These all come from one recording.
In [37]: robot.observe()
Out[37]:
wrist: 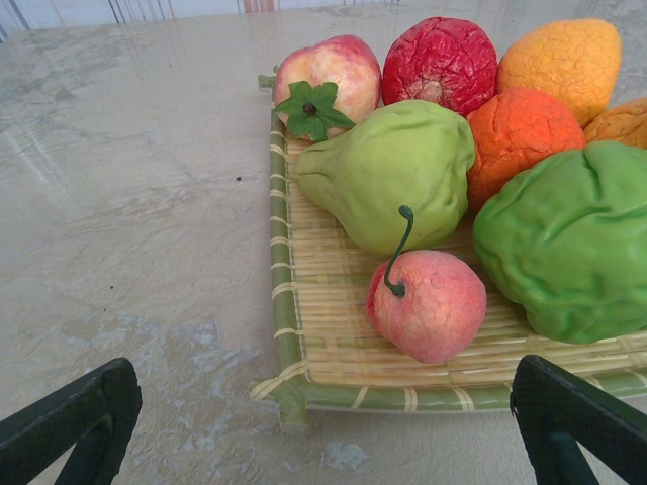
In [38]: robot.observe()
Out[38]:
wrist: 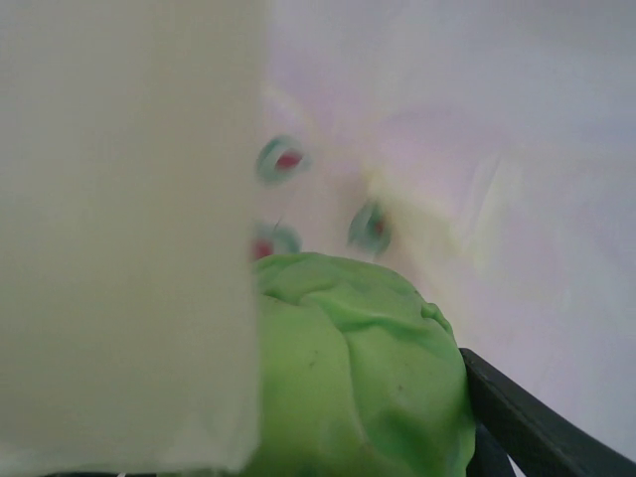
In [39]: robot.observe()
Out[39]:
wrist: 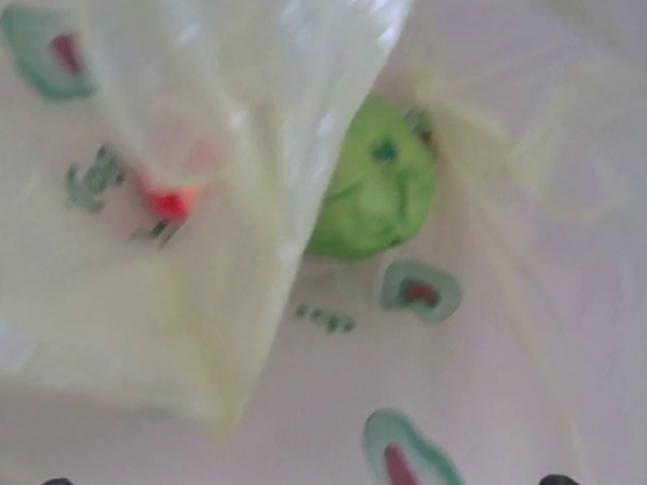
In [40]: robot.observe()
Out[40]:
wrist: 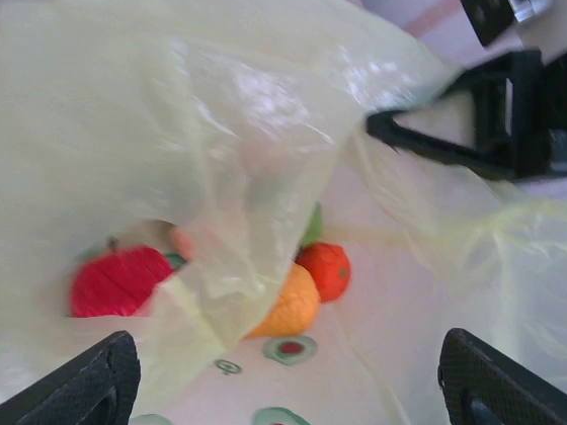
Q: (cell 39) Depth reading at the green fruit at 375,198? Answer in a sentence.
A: The green fruit at 375,198 has a depth from the camera of 263 mm.
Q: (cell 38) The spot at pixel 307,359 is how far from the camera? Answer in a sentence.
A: The z-distance from the camera to the spot at pixel 307,359 is 79 mm.
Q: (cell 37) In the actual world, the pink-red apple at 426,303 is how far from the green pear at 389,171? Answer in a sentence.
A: The pink-red apple at 426,303 and the green pear at 389,171 sit about 49 mm from each other.
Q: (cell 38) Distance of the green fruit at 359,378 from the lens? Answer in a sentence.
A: Seen from the camera, the green fruit at 359,378 lies at a depth of 80 mm.
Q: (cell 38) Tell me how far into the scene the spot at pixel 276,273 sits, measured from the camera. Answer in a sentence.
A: The estimated depth of the spot at pixel 276,273 from the camera is 99 mm.
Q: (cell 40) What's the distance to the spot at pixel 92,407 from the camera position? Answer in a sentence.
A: The camera's distance to the spot at pixel 92,407 comes out to 75 mm.
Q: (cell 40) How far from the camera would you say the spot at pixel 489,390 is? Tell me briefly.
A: The depth of the spot at pixel 489,390 is 74 mm.
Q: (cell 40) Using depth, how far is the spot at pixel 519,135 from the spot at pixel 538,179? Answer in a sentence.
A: The real-world distance between the spot at pixel 519,135 and the spot at pixel 538,179 is approximately 26 mm.
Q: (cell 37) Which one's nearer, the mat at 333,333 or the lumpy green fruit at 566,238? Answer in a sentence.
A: Of the lumpy green fruit at 566,238 and the mat at 333,333, the one nearer the lens is the lumpy green fruit.
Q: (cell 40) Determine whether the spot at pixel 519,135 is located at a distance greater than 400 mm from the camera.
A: No.
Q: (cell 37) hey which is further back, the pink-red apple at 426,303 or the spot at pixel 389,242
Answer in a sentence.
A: Between the spot at pixel 389,242 and the pink-red apple at 426,303, the one that lies farther from the camera is the spot at pixel 389,242.
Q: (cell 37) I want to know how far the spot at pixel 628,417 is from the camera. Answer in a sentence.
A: The camera's distance to the spot at pixel 628,417 comes out to 64 mm.
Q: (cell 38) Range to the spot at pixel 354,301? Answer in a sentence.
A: The z-distance from the camera to the spot at pixel 354,301 is 93 mm.
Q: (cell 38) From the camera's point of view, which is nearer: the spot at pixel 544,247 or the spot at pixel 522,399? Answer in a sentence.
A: Comparing how far the spot at pixel 544,247 and the spot at pixel 522,399 are from the camera, the nearer is the spot at pixel 522,399.
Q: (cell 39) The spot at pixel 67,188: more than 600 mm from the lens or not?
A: No.
